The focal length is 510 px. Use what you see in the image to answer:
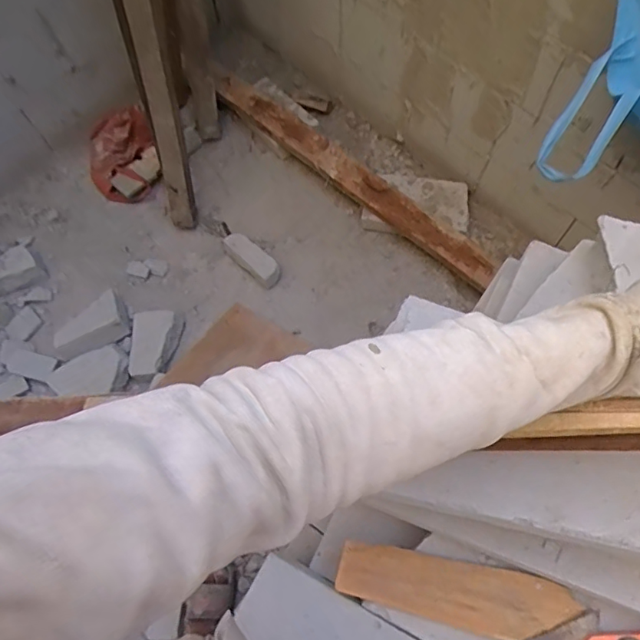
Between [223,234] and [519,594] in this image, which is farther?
[223,234]

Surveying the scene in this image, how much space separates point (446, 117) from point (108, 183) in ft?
3.65

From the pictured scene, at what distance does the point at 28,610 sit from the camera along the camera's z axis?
17.6 cm

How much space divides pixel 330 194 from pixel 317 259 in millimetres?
293

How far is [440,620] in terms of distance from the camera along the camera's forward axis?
611 mm

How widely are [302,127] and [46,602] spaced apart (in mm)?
1761

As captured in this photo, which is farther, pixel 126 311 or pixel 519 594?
pixel 126 311

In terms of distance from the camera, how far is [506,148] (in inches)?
57.06

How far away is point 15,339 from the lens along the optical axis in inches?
64.53

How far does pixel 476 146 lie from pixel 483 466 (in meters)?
1.29

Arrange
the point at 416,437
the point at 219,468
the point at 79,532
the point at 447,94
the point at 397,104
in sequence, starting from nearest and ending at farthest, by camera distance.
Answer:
the point at 79,532
the point at 219,468
the point at 416,437
the point at 447,94
the point at 397,104

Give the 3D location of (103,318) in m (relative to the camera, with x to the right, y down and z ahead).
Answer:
(-0.686, -0.003, 1.684)

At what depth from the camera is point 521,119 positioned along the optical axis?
1.35 meters

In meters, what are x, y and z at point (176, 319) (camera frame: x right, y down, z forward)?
(-0.436, 0.002, 1.595)

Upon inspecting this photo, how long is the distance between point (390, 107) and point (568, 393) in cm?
166.3

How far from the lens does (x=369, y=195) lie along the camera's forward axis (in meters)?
1.64

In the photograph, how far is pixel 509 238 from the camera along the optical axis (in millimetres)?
1629

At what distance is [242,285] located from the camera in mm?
1664

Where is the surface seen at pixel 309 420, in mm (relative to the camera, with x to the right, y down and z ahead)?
(-5, 52, 259)

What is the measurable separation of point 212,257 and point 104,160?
0.55m

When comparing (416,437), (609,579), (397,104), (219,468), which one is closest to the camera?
(219,468)

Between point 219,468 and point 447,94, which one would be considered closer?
point 219,468

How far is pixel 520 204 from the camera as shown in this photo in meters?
1.53
